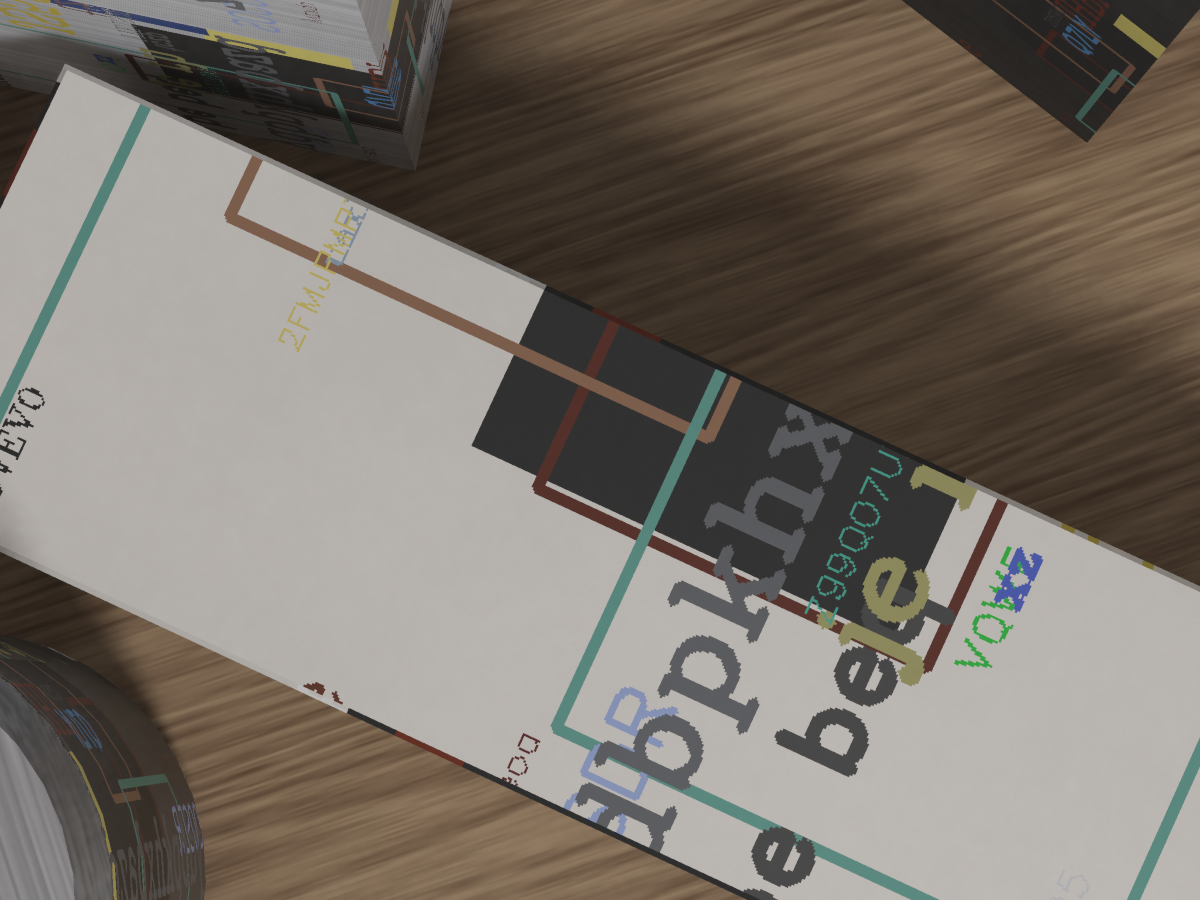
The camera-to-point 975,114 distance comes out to 55 cm.
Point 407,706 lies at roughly 48 cm from the camera.
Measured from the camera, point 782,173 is 55 cm away.
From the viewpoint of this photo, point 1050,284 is 55 cm away.
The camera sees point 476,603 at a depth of 48 cm.
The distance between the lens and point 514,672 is 48 cm.
